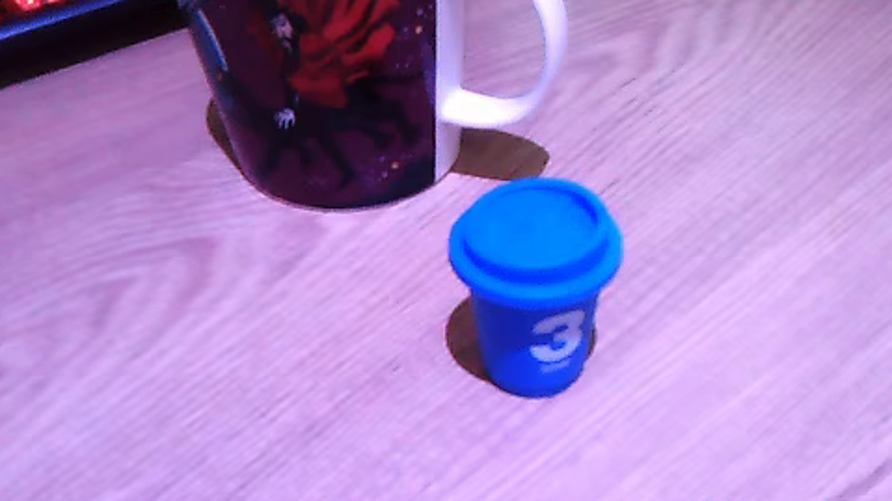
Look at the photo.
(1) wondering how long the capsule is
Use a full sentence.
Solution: A ruler laid along the capsule would read about 0.047 meters.
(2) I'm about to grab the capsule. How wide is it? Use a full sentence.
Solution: Edge to edge, the capsule spans 0.033 meters.
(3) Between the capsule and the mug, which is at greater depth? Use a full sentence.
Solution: Comparing how far the capsule and the mug are from the camera, the farther is the mug.
